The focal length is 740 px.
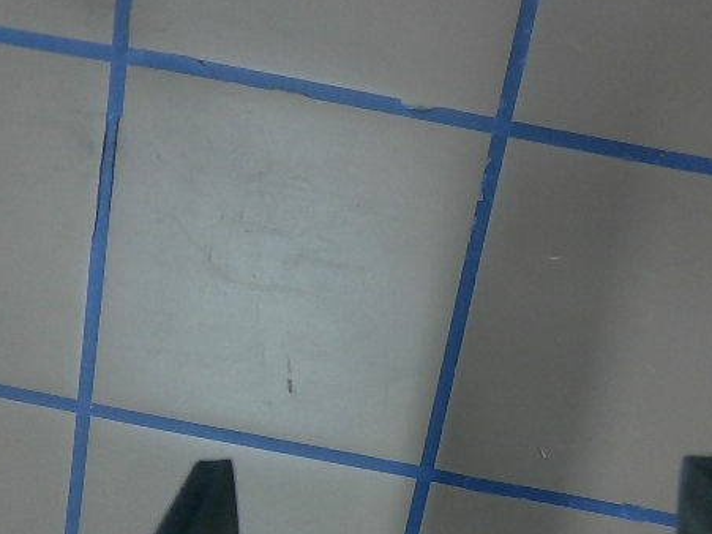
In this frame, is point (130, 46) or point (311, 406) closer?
point (130, 46)

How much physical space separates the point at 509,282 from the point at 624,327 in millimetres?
81

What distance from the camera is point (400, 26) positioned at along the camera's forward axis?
44.3cm

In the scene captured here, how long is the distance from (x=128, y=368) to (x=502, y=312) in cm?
25.3

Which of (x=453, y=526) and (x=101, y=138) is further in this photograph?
(x=453, y=526)

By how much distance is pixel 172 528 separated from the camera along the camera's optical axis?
11.7 cm

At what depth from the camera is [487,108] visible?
447 mm

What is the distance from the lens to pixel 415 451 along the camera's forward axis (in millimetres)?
498

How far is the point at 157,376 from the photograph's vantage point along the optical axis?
50.6 centimetres

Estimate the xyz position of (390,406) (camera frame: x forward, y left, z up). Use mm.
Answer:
(493, -23, -94)

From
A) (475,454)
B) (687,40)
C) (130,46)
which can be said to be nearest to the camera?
(687,40)

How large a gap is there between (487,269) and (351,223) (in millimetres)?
91

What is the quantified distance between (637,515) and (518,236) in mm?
213

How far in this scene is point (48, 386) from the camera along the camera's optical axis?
51.5 centimetres

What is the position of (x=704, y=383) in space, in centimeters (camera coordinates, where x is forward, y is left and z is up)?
(46.7, -22.8, -7.6)

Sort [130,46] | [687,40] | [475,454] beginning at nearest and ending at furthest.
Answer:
[687,40] < [130,46] < [475,454]

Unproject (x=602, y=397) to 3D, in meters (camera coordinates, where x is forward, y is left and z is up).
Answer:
(0.476, -0.163, -0.086)

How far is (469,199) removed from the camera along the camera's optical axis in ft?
1.506

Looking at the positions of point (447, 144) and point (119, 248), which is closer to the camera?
point (447, 144)

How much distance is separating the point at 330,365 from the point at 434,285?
0.088m

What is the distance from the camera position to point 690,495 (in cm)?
13.2

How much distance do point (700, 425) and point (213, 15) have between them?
0.404 m

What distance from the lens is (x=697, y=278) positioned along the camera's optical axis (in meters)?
0.454
